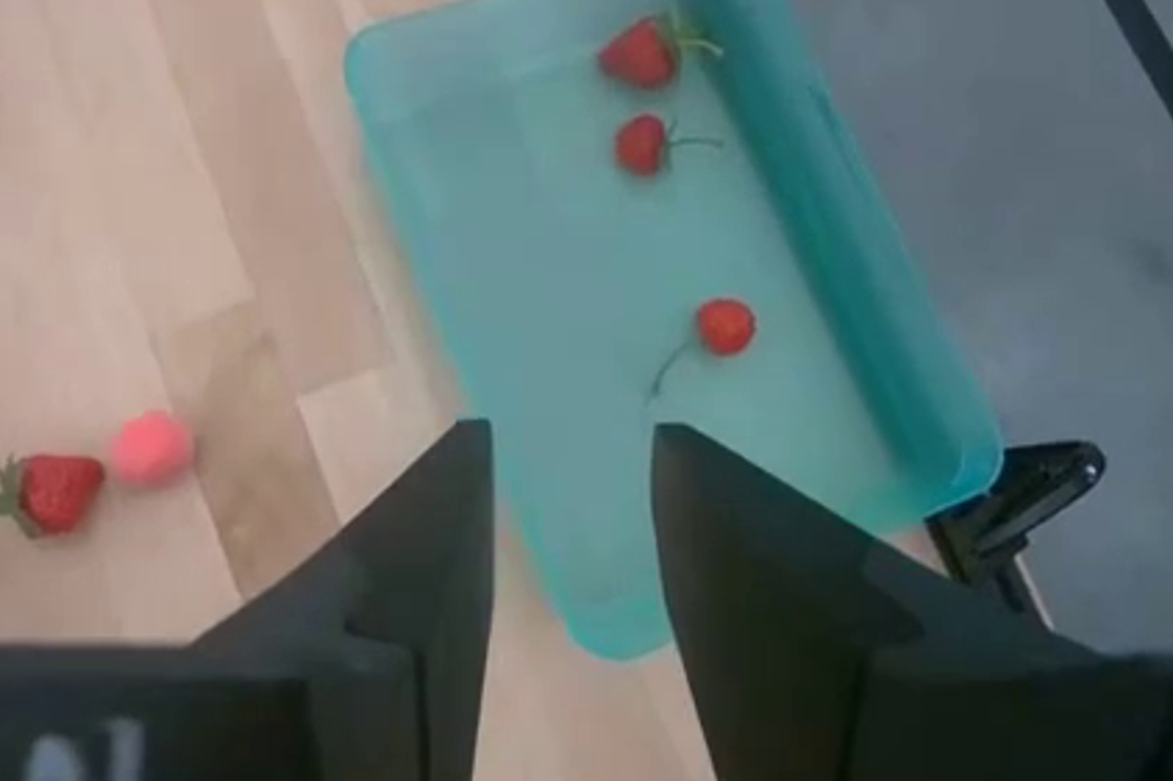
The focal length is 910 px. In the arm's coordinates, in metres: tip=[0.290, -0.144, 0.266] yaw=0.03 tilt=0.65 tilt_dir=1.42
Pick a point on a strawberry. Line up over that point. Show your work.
Strawberry: at (48, 484)
Spot straight below the gripper: (411, 558)
Gap right in the image ~ -0.138 m
Gap up in the image ~ 0.025 m
Image right, in the arm's axes = (cos(yaw), sin(yaw)) = (cos(0.03), sin(0.03)) = (1.000, 0.030)
Image up, in the arm's axes = (-sin(yaw), cos(yaw)) = (-0.030, 1.000)
Move = gap right * image right + gap up * image up = -0.138 * (1.000, 0.030) + 0.025 * (-0.030, 1.000) = (-0.139, 0.021) m
Goal = tip + move = (0.290, -0.144) + (-0.139, 0.021) = (0.151, -0.123) m
Length of the move = sqrt((-0.139)**2 + 0.021**2) = 0.141 m
Lined up already (within 0.02 m)? 0.141 >= 0.02, so no
